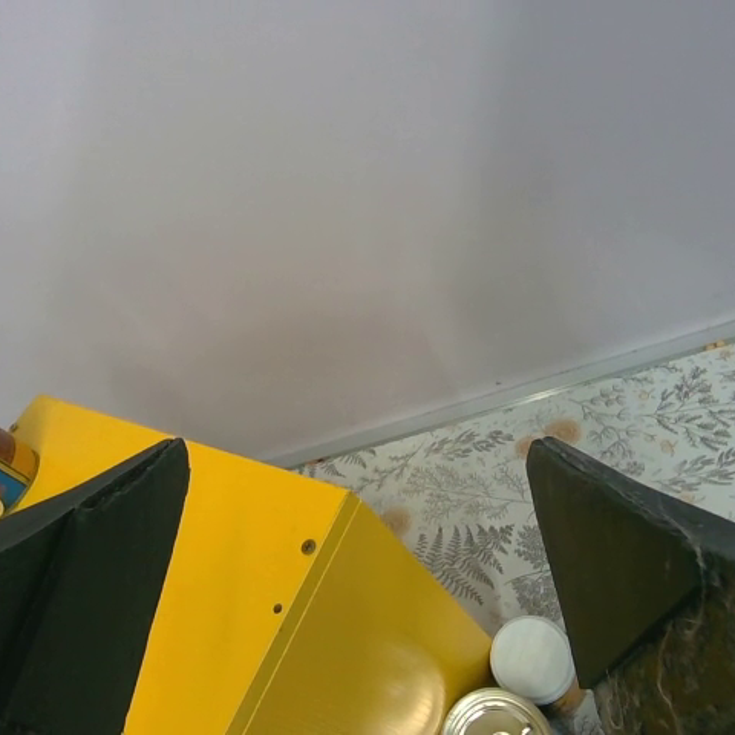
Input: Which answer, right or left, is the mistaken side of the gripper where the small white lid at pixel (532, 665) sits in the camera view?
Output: left
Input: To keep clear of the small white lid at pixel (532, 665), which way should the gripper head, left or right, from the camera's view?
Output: left
